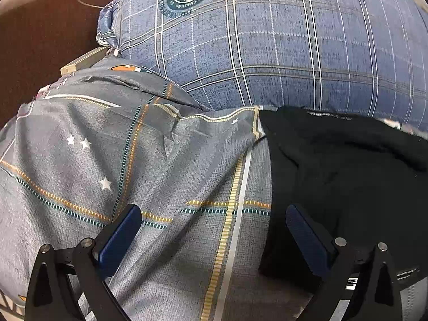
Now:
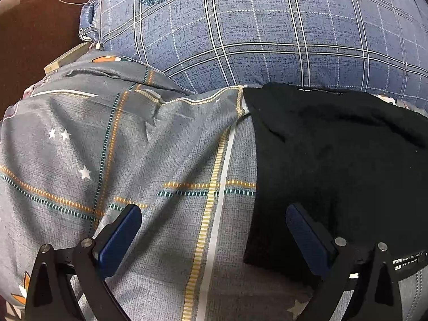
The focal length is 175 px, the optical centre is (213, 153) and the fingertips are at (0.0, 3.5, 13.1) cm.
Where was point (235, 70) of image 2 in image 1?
[251, 91]
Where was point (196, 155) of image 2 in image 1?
[219, 176]
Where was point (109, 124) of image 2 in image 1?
[129, 136]
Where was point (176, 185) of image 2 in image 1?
[200, 203]
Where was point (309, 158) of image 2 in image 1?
[318, 182]
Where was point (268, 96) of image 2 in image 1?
[283, 120]
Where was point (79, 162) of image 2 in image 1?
[99, 172]
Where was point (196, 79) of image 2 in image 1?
[213, 96]
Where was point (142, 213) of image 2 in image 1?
[165, 227]
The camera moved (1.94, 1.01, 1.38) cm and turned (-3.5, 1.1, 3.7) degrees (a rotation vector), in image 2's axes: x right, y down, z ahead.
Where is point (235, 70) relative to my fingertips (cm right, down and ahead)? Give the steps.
Same point in image 1: (251, 91)
Lens distortion: small
Corrected for the turn = (251, 91) rotated by (3.5, -1.1, -3.7) degrees = (244, 77)
Shift in x = 244 - 235 = 9 px, too small to triangulate
Depth by eye: about 30.0 cm
Right of the camera: about 4.0 cm
Down from the camera: about -15.5 cm
Offset = (right, down, depth) - fingertips = (4.0, -15.5, 30.0) - (0.0, 3.5, 13.1) = (4.0, -19.0, 16.9) cm
Would the fingertips close on that exact spot? no
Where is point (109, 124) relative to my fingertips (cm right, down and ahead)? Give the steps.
Same point in image 1: (129, 136)
Lens distortion: too large to triangulate
Depth by eye: about 21.3 cm
Right of the camera: about -14.7 cm
Down from the camera: about -4.2 cm
Offset = (right, down, depth) - fingertips = (-14.7, -4.2, 21.3) - (0.0, 3.5, 13.1) = (-14.7, -7.7, 8.2) cm
Would the fingertips close on that exact spot? no
